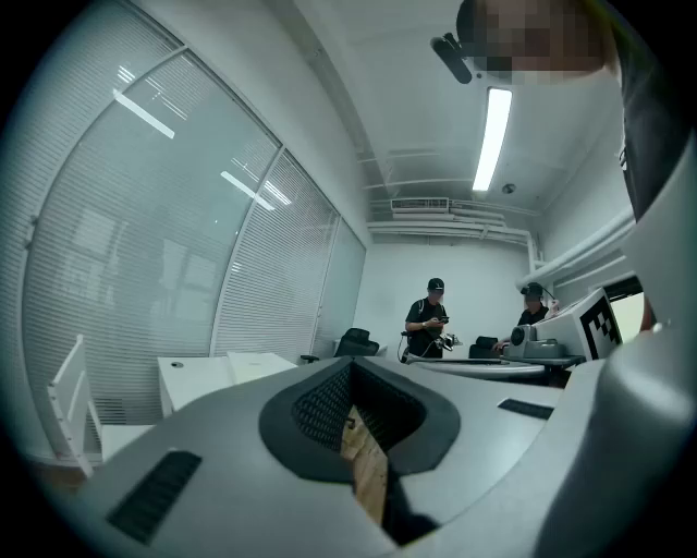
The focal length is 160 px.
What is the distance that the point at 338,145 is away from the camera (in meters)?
1.729

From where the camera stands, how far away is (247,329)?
1.033 metres

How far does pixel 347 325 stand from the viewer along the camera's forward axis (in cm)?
246.5

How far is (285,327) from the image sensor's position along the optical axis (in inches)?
53.91

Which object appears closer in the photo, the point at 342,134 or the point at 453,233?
the point at 342,134

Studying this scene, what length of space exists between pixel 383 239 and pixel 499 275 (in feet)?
6.955

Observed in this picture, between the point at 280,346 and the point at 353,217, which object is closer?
the point at 280,346

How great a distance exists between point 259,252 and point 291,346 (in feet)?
2.969

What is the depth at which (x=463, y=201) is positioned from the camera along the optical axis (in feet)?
6.700

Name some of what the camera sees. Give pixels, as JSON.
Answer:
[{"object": "table", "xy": [195, 381]}]

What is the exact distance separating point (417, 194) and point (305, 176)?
214.3 centimetres

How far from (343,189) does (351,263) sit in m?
1.036

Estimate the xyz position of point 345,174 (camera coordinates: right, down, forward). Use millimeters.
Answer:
(-41, -1393, 1982)

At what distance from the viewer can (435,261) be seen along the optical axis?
8.456ft

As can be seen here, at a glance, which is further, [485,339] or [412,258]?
[412,258]

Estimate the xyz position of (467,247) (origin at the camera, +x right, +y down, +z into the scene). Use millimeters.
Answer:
(2056, -533, 2449)

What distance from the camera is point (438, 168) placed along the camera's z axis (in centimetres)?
201.7

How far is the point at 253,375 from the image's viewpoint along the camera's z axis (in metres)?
0.655
